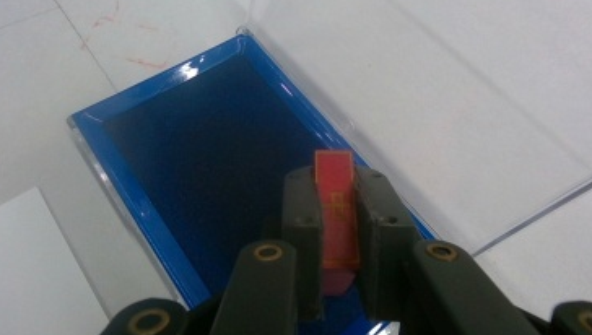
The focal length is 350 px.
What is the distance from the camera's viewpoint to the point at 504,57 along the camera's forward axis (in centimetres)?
19.7

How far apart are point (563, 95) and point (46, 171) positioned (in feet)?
0.834

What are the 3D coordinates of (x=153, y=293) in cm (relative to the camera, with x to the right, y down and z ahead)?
(-5.2, 4.6, 12.7)

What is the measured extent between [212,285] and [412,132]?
0.114 meters

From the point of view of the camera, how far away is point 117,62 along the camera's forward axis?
172mm

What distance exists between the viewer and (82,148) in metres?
0.151

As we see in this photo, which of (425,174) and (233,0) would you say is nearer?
(425,174)

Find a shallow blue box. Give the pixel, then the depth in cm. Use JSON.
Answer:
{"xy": [199, 186], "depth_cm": 13.1}

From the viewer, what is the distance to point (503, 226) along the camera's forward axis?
5.97 inches

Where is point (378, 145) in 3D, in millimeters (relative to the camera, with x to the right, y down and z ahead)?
(38, -10, 165)

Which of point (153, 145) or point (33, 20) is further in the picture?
point (33, 20)

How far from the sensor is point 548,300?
0.139 m

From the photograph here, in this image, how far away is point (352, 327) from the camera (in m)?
0.113

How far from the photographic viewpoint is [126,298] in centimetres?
12.6

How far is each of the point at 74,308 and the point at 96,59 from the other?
11.5 cm

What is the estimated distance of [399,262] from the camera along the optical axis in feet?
0.243

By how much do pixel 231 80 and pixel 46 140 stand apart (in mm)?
83
